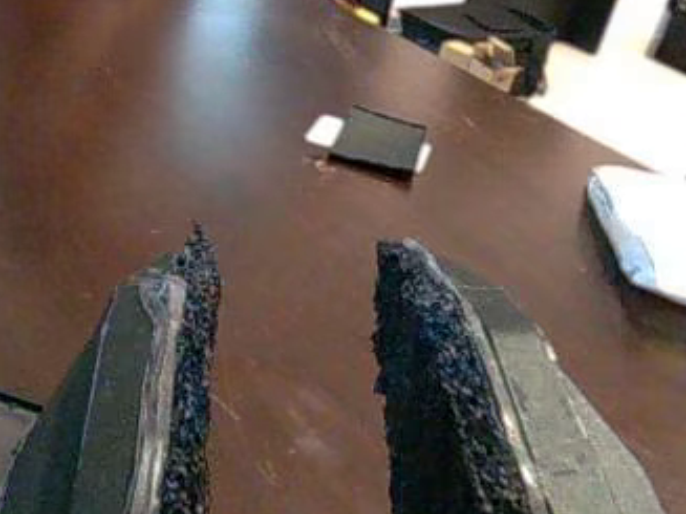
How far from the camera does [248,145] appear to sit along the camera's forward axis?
548 millimetres

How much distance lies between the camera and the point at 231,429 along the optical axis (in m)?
0.333

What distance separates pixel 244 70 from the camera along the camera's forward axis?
67.5 centimetres

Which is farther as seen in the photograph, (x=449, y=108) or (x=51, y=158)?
(x=449, y=108)

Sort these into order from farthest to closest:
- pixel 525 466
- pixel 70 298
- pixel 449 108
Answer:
pixel 449 108 → pixel 70 298 → pixel 525 466

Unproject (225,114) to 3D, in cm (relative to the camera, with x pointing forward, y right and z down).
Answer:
(58.4, -8.3, -10.1)

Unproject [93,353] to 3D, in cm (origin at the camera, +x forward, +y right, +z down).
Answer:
(8.5, -2.6, 1.0)

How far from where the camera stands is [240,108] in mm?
597

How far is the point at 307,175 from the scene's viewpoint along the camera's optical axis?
531 millimetres

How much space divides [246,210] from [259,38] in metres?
0.338

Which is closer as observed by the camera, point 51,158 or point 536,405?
point 536,405

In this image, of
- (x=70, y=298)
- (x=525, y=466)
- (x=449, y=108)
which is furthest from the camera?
(x=449, y=108)

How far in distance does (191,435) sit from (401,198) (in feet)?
1.514

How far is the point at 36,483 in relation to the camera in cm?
7.4

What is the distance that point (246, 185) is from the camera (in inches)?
19.72

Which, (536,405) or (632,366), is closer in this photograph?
(536,405)

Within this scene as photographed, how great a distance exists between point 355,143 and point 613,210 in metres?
0.166

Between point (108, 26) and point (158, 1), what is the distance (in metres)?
0.105

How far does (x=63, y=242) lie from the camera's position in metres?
0.406

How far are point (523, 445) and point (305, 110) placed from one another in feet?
1.826

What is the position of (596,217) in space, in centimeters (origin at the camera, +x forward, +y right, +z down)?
(57.2, 16.0, -2.8)

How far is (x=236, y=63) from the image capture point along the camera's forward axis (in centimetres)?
68.9
